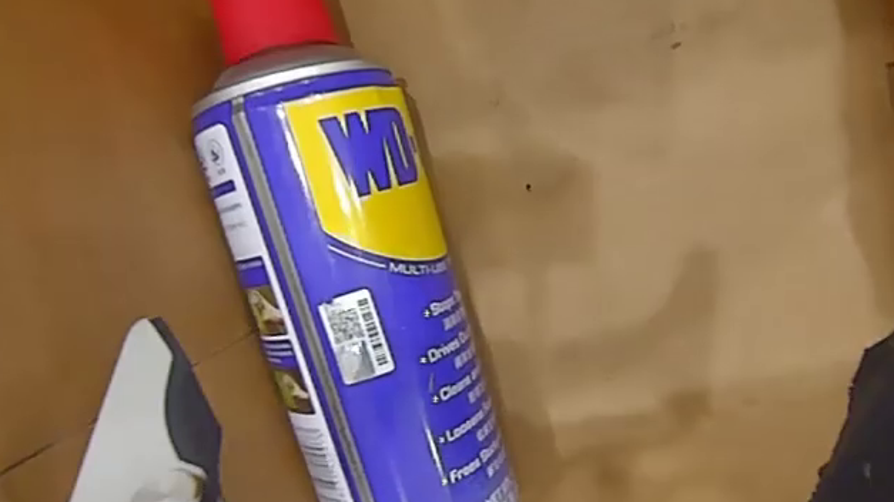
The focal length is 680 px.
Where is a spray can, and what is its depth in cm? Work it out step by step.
Location: (352, 304)
Edges: (248, 300), (443, 234)
Span in pixels = sqrt((443 - 248)**2 + (300 - 234)**2) = 206 px
Actual span ~ 6.0 cm
Distance = focal length * actual span / span in pixels = 680 * 6.0 / 206 = 19.8 cm
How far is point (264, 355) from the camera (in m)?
0.219
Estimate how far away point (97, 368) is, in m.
0.156
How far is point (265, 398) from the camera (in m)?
0.218
